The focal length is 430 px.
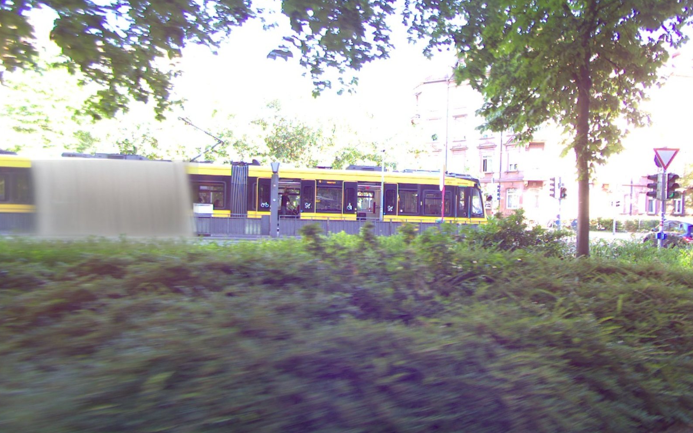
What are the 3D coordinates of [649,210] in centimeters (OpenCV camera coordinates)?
(3127, -62, 4273)

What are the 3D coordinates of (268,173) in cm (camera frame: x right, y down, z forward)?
(-375, -200, 2091)

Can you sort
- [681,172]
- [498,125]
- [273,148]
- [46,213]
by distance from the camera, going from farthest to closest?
[681,172], [273,148], [46,213], [498,125]

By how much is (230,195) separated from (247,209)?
1005 mm

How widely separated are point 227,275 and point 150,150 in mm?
36530

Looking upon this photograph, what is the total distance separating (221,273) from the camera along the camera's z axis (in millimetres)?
4512

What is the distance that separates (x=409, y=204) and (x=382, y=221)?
5.23m

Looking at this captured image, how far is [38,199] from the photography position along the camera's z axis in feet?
57.7

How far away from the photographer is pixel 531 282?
4434 mm

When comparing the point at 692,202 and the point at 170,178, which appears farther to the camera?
the point at 692,202

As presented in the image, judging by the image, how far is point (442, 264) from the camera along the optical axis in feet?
17.6

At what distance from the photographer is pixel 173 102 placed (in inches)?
353

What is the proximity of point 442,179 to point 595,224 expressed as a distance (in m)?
25.4

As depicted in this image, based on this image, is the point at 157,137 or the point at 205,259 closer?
the point at 205,259

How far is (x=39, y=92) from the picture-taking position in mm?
34057

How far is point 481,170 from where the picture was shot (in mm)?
42121

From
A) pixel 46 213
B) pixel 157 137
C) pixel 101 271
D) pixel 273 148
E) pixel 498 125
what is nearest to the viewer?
pixel 101 271

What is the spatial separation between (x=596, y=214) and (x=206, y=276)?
141 ft

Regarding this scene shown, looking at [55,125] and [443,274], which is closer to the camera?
[443,274]

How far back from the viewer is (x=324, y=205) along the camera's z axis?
21256 millimetres

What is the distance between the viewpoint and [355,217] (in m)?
23.8

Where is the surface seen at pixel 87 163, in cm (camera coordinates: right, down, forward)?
(-1056, -207, 1798)

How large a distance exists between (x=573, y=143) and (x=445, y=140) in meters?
42.2
